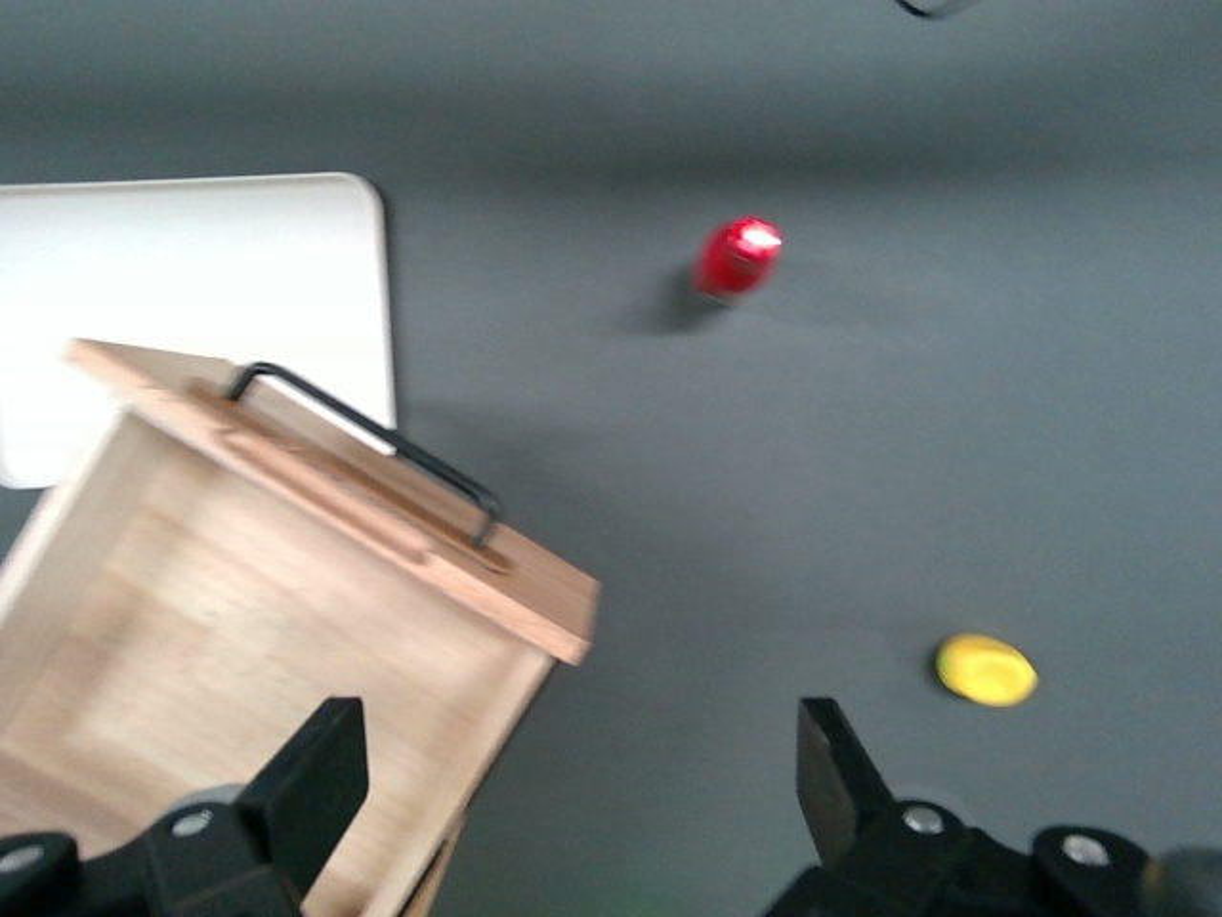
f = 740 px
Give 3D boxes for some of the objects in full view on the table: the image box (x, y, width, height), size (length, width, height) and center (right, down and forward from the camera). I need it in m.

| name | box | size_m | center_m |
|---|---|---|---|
| red cylindrical object | [693, 216, 90, 84] | [0.045, 0.043, 0.188] | [0.090, -0.145, 0.566] |

